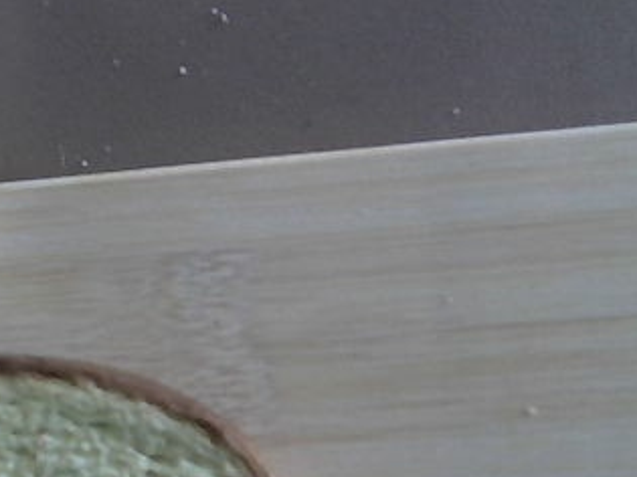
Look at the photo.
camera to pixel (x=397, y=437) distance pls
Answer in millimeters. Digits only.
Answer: 178
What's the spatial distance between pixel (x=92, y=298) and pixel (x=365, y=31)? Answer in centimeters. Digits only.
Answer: 7.9
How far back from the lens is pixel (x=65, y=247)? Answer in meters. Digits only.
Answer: 0.178
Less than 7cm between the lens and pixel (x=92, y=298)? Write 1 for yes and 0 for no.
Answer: 0
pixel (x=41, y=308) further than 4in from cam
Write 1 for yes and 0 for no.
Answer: 1
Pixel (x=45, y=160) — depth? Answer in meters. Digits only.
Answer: 0.196
